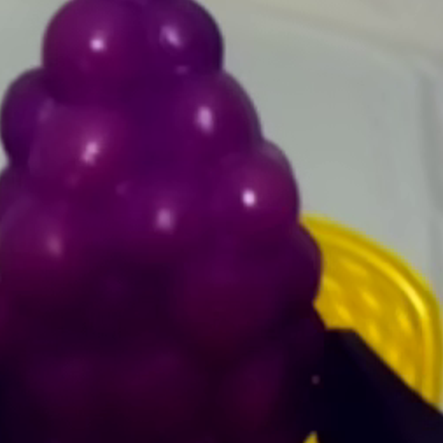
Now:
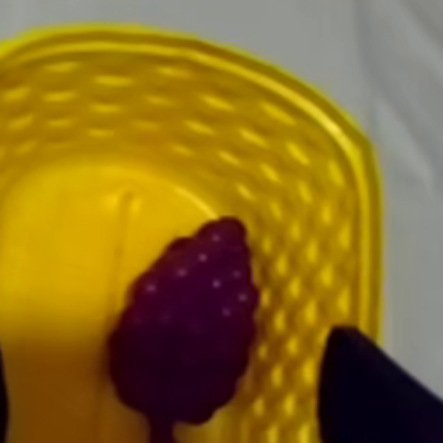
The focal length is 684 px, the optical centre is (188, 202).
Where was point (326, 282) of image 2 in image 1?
hidden
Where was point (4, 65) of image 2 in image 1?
hidden
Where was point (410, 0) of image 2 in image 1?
out of view
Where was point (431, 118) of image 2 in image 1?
out of view
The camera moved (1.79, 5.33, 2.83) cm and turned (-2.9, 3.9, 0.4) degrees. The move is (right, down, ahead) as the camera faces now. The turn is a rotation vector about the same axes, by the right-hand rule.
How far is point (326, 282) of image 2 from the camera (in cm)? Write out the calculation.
In image 1: hidden, so can't triangulate
Depth ≈ 29.7 cm
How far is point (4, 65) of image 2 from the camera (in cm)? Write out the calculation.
In image 1: hidden, so can't triangulate
Depth ≈ 25.3 cm
